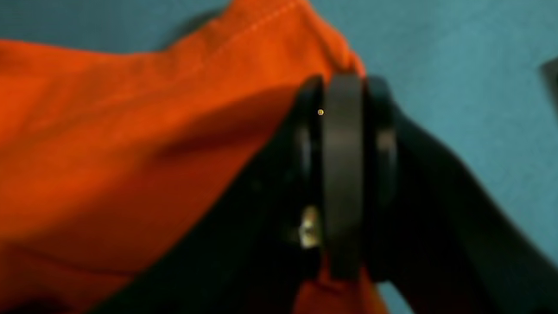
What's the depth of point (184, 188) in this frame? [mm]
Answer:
~153 millimeters.
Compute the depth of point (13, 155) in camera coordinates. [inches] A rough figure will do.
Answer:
~6 inches.
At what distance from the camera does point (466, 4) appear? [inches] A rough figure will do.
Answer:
~6 inches.
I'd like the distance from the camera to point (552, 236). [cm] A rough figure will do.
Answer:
~17 centimeters.
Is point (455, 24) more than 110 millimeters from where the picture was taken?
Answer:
Yes.
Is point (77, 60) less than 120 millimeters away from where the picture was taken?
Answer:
No.
